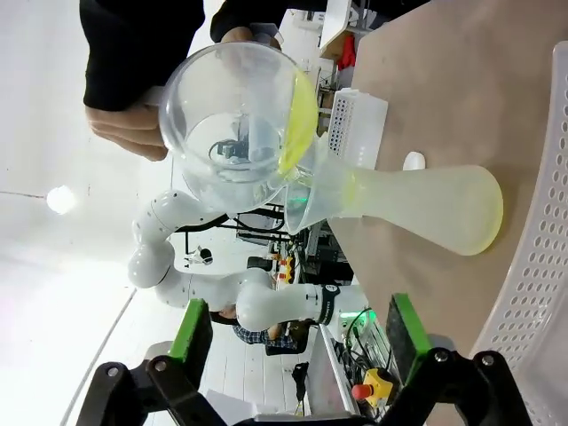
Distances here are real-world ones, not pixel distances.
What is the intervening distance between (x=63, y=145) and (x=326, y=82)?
158.12 inches

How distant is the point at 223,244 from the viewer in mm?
4619

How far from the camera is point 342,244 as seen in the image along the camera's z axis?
0.856 metres

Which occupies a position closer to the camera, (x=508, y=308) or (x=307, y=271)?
(x=508, y=308)

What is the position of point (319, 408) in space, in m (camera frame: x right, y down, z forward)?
(0.126, 0.712, 1.046)

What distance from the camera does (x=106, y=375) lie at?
8.0cm

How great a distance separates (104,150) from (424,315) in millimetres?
4789

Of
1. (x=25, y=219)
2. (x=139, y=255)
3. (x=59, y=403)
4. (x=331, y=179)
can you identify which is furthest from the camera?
(x=25, y=219)

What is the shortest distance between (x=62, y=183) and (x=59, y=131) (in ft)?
2.719

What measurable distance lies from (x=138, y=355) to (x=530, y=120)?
3681mm

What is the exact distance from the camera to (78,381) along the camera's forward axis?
2.378 meters

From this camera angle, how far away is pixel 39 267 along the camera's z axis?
358.9 cm

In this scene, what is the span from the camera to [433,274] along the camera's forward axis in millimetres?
412

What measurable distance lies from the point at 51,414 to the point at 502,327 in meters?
3.320

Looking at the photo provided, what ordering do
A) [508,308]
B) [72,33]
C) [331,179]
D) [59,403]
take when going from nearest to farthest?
[508,308]
[331,179]
[59,403]
[72,33]

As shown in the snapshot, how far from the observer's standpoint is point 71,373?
2.427 meters

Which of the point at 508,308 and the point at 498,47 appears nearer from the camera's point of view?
the point at 508,308

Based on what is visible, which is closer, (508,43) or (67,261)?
(508,43)

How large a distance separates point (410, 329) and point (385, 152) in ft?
1.894

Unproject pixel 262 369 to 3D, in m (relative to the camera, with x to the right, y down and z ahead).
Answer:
(-0.250, 1.589, 3.096)

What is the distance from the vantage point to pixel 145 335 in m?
3.275

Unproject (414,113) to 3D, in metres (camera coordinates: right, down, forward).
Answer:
(0.226, -0.186, 0.515)

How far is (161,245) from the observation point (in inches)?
33.27
